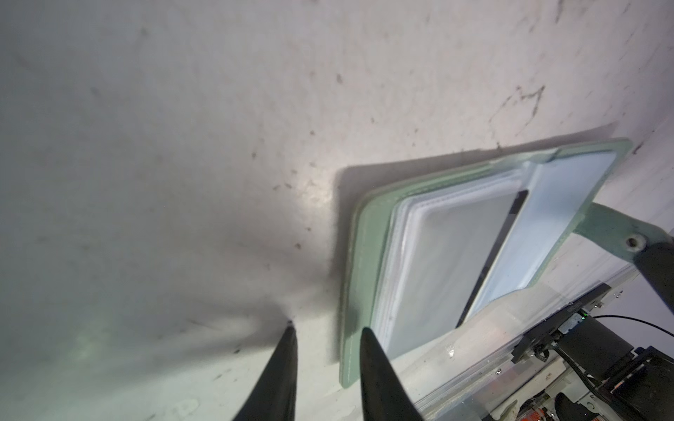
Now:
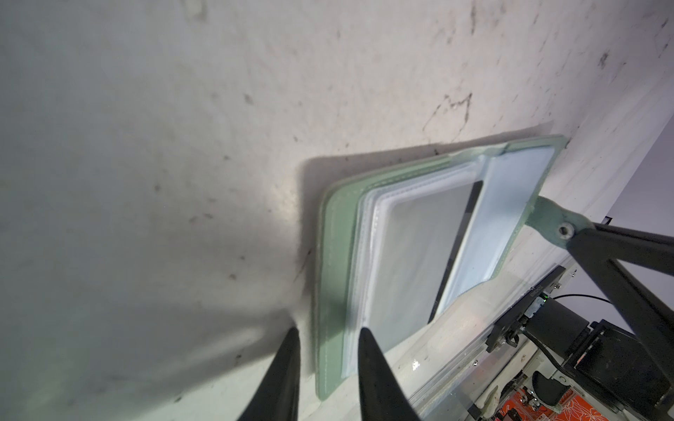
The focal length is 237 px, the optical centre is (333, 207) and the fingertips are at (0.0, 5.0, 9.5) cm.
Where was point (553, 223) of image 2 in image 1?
[618, 234]
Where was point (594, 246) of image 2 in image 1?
[669, 262]
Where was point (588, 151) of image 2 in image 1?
[660, 158]
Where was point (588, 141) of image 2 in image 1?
[661, 148]
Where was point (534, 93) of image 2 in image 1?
[610, 90]
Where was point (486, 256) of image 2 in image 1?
[524, 264]
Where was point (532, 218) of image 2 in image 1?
[582, 226]
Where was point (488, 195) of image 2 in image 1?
[531, 203]
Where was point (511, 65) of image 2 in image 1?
[591, 58]
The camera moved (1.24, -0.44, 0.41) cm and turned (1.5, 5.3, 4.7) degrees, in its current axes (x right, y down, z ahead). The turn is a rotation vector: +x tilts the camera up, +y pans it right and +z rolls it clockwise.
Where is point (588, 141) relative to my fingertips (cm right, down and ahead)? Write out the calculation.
Match in image 1: (661, 148)
Lens distortion: small
Without the rotation = (661, 148) rotated by (-1.5, -5.3, -4.7) degrees = (598, 138)
Disparity in x = 598 - 588 = 10 px
Pixels from centre = 598 - 333 = 265 px
Depth = (focal length * move right - pixels from centre * move ahead) / disparity = (237 * 1.24 - 265 * 0.41) / 10 = (293.88 - 108.65) / 10 = 185.23 / 10 = 18.5 cm
Right of the camera: about 20.1 cm
Down from the camera: about -4.8 cm
Offset = (right, down, depth) - fingertips = (20.1, -4.8, 18.5) - (0.0, 5.0, 9.5) = (20.1, -9.8, 9.0) cm
Between the fingers? no
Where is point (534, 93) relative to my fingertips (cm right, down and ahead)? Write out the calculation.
Match in image 1: (610, 90)
Lens distortion: small, but non-square pixels can throw off triangulation
Depth by eye: about 10.9 cm
Right of the camera: about 9.3 cm
Down from the camera: about -4.9 cm
Offset = (right, down, depth) - fingertips = (9.3, -4.9, 10.9) - (0.0, 5.0, 9.5) = (9.3, -9.9, 1.4) cm
Between the fingers? no
